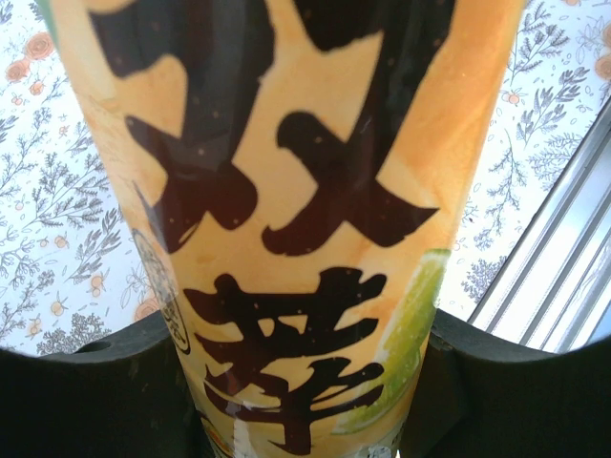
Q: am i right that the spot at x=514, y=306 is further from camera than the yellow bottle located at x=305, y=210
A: yes
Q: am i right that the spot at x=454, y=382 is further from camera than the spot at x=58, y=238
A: no
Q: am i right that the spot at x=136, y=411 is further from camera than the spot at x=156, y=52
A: yes
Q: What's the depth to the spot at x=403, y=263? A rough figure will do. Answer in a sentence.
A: I'd estimate 6 cm.
